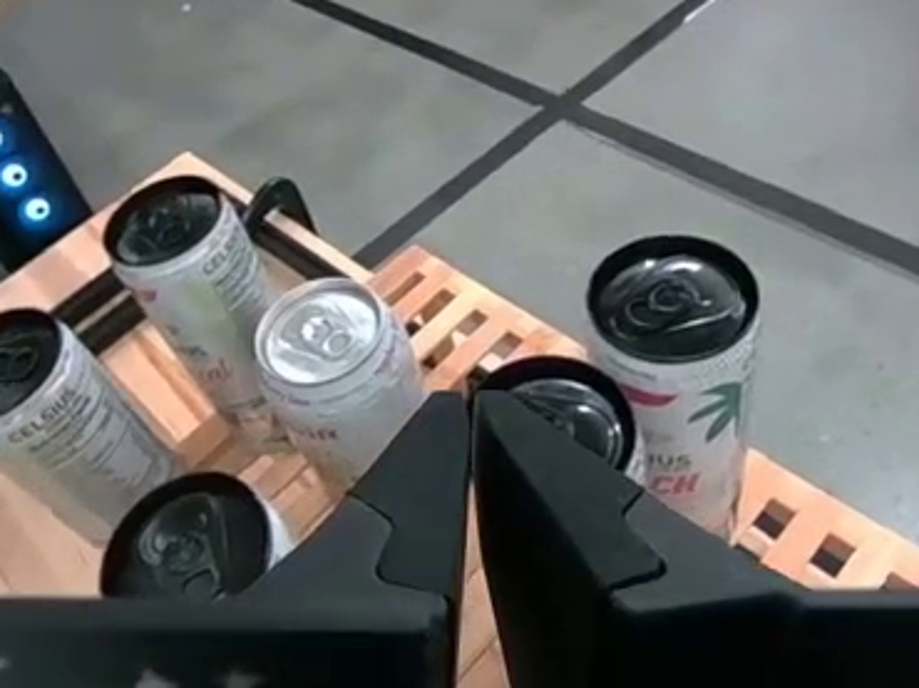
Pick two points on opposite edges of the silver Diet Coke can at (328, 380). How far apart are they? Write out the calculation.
True span ≈ 6.2 cm
Opposite edges: (281, 422), (397, 320)
Apparent span = sqrt((397 - 281)^2 + (422 - 320)^2) = 154 px
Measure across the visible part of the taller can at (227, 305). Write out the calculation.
True span ≈ 5.2 cm
Opposite edges: (173, 346), (266, 277)
Apparent span = sqrt((266 - 173)^2 + (346 - 277)^2) = 116 px
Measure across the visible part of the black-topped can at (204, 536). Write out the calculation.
True span ≈ 5.5 cm
Opposite edges: (113, 536), (289, 536)
Apparent span = 289 - 113 = 176 px
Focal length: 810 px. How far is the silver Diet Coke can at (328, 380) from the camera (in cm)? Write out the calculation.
Depth = focal length * true span / apparent span = 810 * 6.2 / 154 = 32.6 cm
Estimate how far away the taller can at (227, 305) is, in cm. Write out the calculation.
Depth = focal length * true span / apparent span = 810 * 5.2 / 116 = 36.3 cm
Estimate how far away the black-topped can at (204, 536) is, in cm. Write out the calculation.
Depth = focal length * true span / apparent span = 810 * 5.5 / 176 = 25.3 cm
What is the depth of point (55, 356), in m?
0.30
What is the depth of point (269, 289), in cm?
37.8
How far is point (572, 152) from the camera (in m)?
2.04
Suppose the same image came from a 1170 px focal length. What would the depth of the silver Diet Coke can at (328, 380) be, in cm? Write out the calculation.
Depth = focal length * true span / apparent span = 1170 * 6.2 / 154 = 47.1 cm
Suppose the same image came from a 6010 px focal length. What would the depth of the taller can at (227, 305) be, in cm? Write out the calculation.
Depth = focal length * true span / apparent span = 6010 * 5.2 / 116 = 269.4 cm
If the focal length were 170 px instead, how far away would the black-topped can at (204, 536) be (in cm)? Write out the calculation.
Depth = focal length * true span / apparent span = 170 * 5.5 / 176 = 5.3 cm
